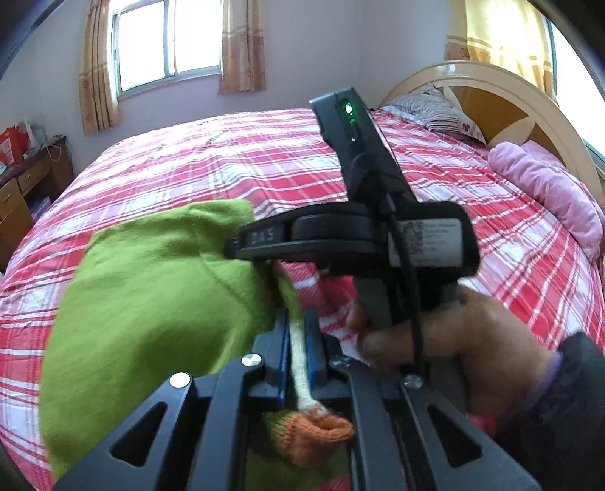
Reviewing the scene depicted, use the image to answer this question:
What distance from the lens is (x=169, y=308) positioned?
0.115 meters

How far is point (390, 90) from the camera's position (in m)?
1.343

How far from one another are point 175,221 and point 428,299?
0.207 metres

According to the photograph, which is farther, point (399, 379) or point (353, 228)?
point (353, 228)

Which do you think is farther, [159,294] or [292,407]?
[159,294]

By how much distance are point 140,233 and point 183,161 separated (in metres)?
0.328

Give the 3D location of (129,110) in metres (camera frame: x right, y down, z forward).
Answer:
(-1.311, -1.163, 1.203)

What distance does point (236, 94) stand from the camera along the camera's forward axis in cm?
147.1

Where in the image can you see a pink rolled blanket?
(549, 189)

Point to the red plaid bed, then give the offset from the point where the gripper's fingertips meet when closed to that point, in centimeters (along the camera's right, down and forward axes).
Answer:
(264, 162), offset (-5.6, -21.1, 27.4)

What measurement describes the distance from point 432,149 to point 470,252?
678mm

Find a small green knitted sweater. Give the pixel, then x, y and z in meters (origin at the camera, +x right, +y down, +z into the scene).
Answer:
[151,302], at (-0.086, 0.027, 0.118)

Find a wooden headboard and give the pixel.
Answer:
(491, 98)

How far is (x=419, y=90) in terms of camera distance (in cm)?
101.2

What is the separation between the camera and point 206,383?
70 mm

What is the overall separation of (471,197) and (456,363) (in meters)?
0.393

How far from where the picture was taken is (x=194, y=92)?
4.433 ft

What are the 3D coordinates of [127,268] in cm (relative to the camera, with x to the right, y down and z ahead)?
(-13.0, 0.9, 14.6)

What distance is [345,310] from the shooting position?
0.548 ft

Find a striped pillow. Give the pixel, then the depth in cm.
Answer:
[434, 113], 79.5 cm

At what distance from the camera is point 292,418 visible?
0.215 ft

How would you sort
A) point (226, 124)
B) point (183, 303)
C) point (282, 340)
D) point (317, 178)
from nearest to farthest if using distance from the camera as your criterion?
1. point (282, 340)
2. point (183, 303)
3. point (317, 178)
4. point (226, 124)
